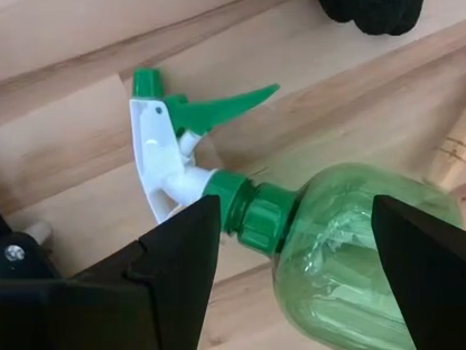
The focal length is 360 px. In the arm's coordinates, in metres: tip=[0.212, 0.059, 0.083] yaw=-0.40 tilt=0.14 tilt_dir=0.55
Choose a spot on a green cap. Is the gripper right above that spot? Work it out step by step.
Green cap: at (257, 205)
Going straight down, the gripper lands at: (270, 144)
Gap right in the picture ~ -0.009 m
Gap up in the picture ~ -0.021 m
Picture right, in the arm's axes = (cos(yaw), sin(yaw)) = (cos(-0.40), sin(-0.40)) = (0.921, -0.389)
Picture up, in the arm's axes = (-sin(yaw), cos(yaw)) = (0.389, 0.921)
Move = gap right * picture right + gap up * picture up = -0.009 * (0.921, -0.389) + (-0.021) * (0.389, 0.921) = (-0.016, -0.016) m
New position = tip + move = (0.212, 0.059) + (-0.016, -0.016) = (0.196, 0.043) m
Length of the move = sqrt((-0.016)**2 + (-0.016)**2) = 0.023 m
Lined up (within 0.02 m)? 0.023 >= 0.02, so no
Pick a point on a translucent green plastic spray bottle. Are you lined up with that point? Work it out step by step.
Translucent green plastic spray bottle: at (304, 226)
Going straight down, the gripper lands at: (270, 144)
Gap right in the picture ~ 0.010 m
Gap up in the picture ~ -0.024 m
Picture right, in the arm's axes = (cos(yaw), sin(yaw)) = (cos(-0.40), sin(-0.40)) = (0.921, -0.389)
Picture up, in the arm's axes = (-sin(yaw), cos(yaw)) = (0.389, 0.921)
Move = gap right * picture right + gap up * picture up = 0.010 * (0.921, -0.389) + (-0.024) * (0.389, 0.921) = (0.000, -0.026) m
New position = tip + move = (0.212, 0.059) + (0.000, -0.026) = (0.212, 0.033) m
Length of the move = sqrt(0.000**2 + (-0.026)**2) = 0.026 m
Lined up (within 0.02 m)? 0.026 >= 0.02, so no
